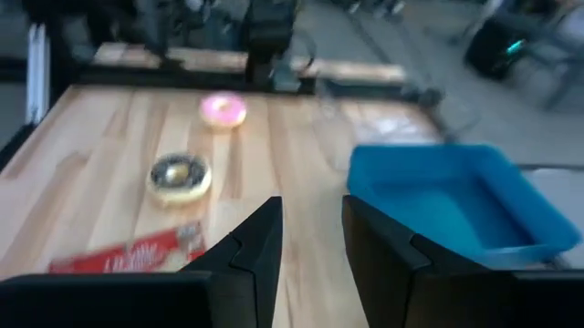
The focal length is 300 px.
The TCP must translate sideways to align with the donut at (224, 110), by 0.13 meters to the left.
The distance from the camera to the donut at (224, 110) is 0.52 meters.
